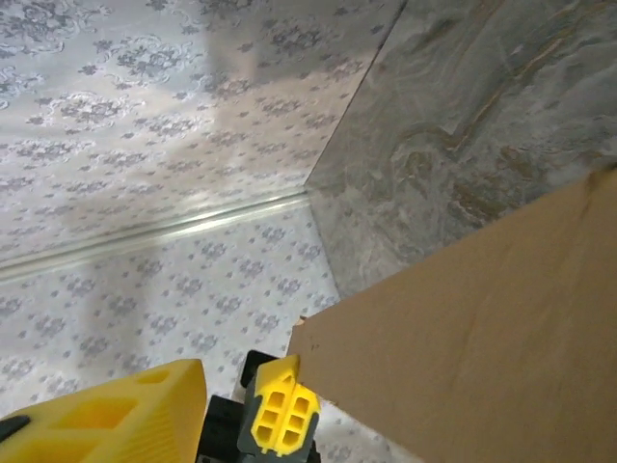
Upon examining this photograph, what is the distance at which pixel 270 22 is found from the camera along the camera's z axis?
0.311 meters

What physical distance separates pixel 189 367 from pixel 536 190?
0.257 meters

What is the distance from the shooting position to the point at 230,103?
16.23 inches

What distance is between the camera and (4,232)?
56.1 centimetres

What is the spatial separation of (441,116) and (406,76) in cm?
6.3

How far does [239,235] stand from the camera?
2.628 feet

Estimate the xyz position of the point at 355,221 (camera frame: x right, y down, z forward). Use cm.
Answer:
(7.1, -1.7, 59.2)

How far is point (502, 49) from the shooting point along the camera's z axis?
25.1cm

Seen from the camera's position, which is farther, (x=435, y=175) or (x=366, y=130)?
(x=366, y=130)

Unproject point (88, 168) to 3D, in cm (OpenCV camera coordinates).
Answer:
(-26.8, -7.7, 45.2)

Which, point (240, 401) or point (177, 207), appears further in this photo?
point (177, 207)

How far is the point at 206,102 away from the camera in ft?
1.299

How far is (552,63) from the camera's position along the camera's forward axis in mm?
220

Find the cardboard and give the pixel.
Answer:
(482, 357)

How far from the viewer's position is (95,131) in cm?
38.4

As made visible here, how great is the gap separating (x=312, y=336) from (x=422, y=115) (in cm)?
23.2

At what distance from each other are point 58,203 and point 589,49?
0.596 m

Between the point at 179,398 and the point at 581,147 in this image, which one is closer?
the point at 179,398
